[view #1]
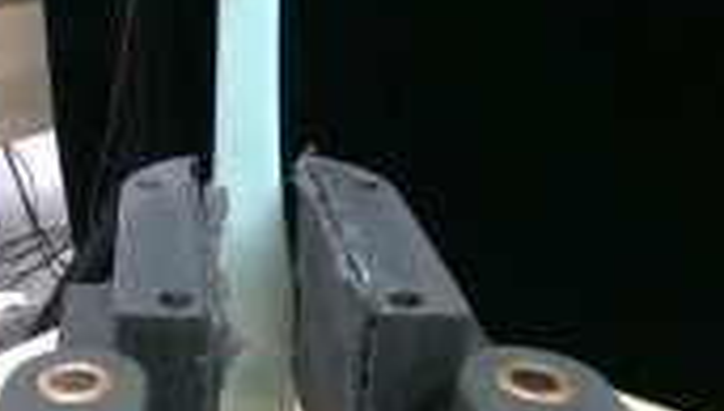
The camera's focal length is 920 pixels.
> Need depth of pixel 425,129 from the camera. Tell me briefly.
Approximately 1.070 m.
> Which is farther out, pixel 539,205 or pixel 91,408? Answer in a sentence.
The farther one is pixel 539,205.
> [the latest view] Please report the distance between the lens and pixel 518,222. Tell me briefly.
Somewhere near 1.033 m.
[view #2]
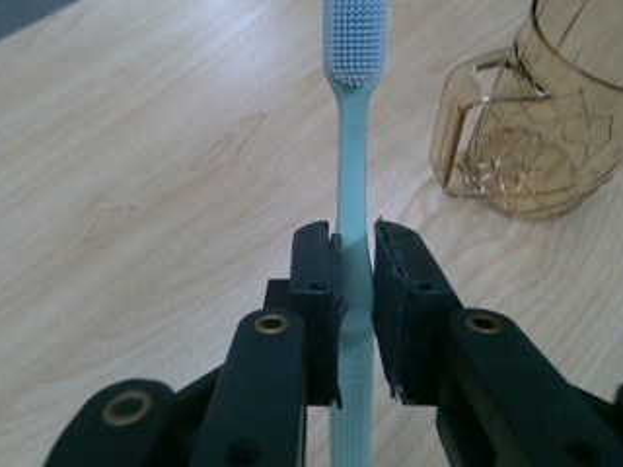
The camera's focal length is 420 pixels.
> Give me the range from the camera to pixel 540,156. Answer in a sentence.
That's 0.196 m.
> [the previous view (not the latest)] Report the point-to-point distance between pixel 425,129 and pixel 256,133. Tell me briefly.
Somewhere around 0.970 m.
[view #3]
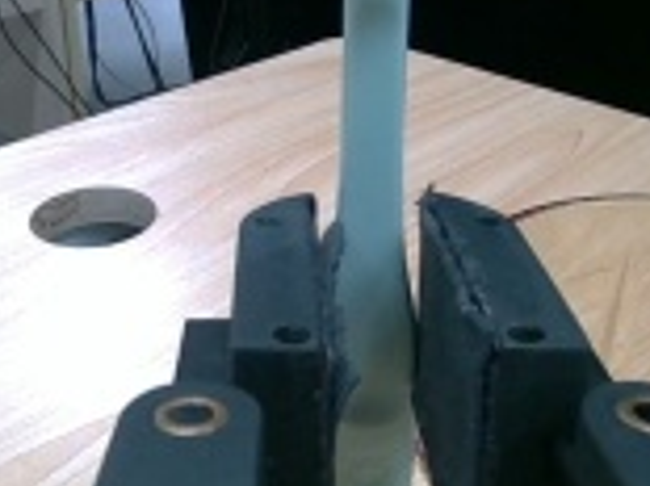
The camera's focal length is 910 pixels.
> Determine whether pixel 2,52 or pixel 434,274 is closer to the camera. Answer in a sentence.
It's pixel 434,274.
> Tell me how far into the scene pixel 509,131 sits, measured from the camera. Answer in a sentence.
Pixel 509,131 sits about 0.437 m away.
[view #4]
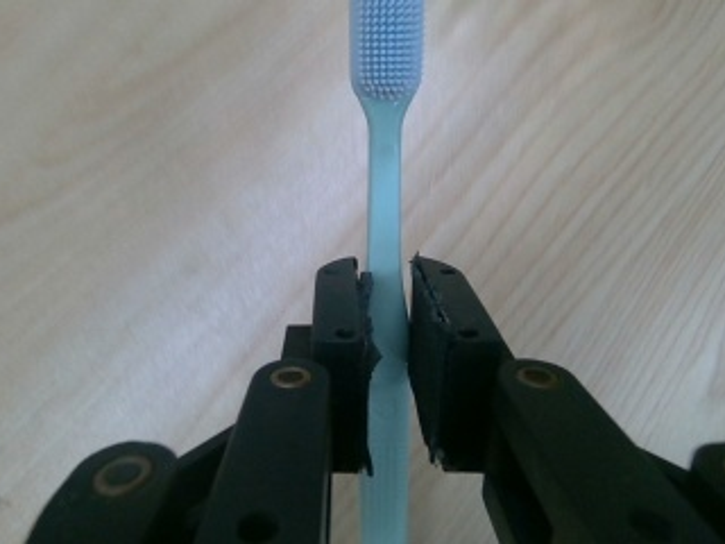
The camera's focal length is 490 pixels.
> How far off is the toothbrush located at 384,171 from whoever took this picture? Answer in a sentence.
The camera is 0.104 m from the toothbrush located at 384,171.
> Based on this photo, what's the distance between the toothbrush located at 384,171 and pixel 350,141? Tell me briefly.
Estimated: 0.076 m.
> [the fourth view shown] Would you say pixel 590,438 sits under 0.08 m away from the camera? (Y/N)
Y.
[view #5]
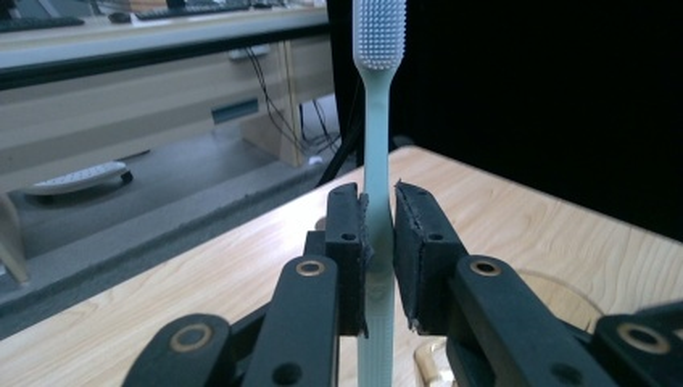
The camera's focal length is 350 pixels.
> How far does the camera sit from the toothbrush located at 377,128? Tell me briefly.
About 0.105 m from the camera.
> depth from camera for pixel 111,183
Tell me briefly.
About 1.749 m from the camera.
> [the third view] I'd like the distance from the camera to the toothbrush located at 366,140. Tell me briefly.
Close to 0.103 m.
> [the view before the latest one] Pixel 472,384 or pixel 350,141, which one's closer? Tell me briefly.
Going with pixel 472,384.
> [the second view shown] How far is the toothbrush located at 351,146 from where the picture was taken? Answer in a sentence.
I'd estimate 0.104 m.
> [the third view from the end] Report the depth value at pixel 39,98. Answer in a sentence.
I'd say 1.689 m.
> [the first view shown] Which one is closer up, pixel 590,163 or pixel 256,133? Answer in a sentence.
The nearer one is pixel 256,133.
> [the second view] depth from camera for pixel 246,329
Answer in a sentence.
The camera is 0.071 m from pixel 246,329.
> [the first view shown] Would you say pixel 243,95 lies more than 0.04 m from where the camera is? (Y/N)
Y.
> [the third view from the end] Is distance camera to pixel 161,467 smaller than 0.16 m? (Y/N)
Y.
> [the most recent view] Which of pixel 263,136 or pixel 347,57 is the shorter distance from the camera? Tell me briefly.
Pixel 347,57, it seems.
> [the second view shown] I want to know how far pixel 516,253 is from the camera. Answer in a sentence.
The camera is 0.231 m from pixel 516,253.
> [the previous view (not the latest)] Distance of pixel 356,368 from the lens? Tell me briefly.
Roughly 0.079 m from the viewpoint.
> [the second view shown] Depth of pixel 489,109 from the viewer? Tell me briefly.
0.196 m, roughly.
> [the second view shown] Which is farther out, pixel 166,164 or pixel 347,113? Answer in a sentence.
The more distant is pixel 166,164.
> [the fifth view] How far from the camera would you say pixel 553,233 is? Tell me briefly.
Around 0.408 m.
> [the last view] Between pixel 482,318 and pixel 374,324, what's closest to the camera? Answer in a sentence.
Pixel 482,318 is the nearer one.
